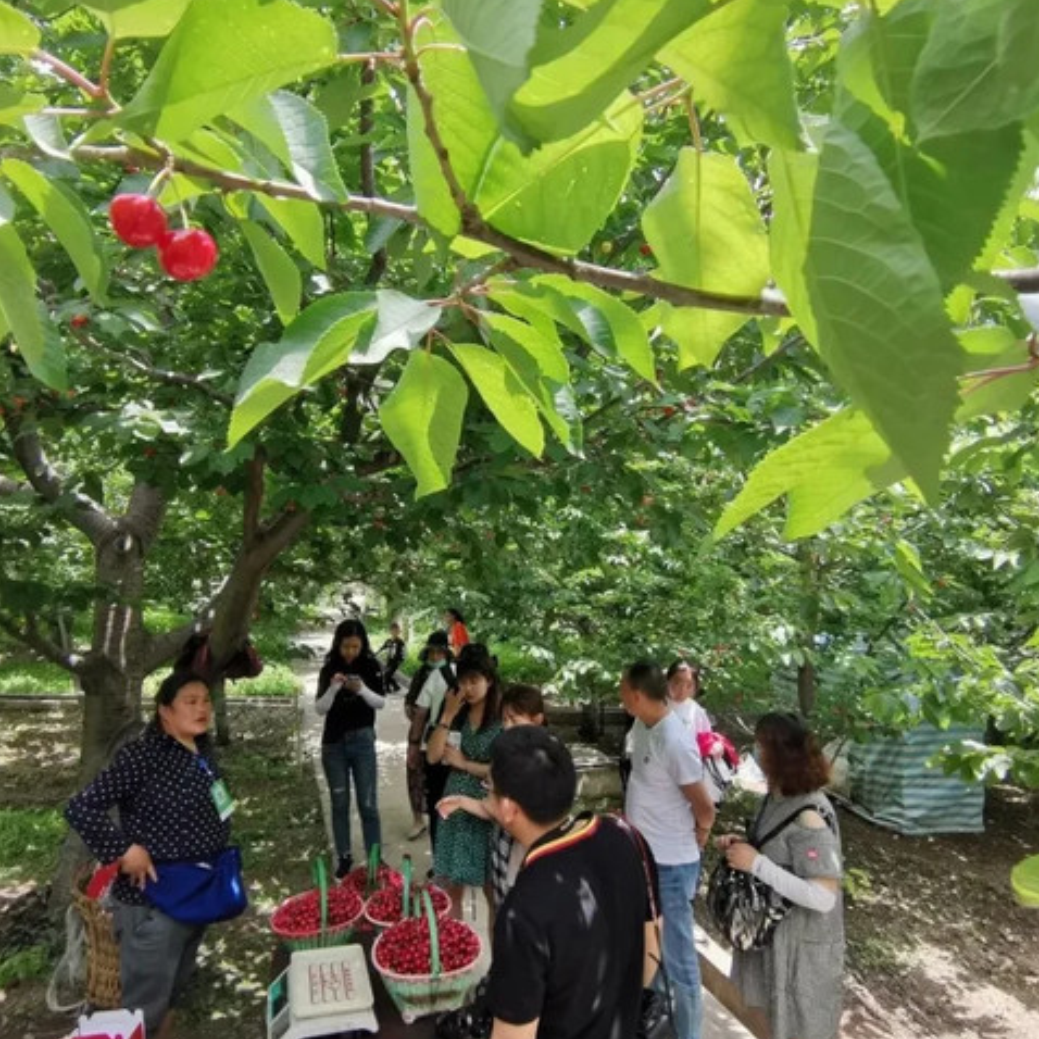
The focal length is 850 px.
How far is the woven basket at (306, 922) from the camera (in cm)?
350.8
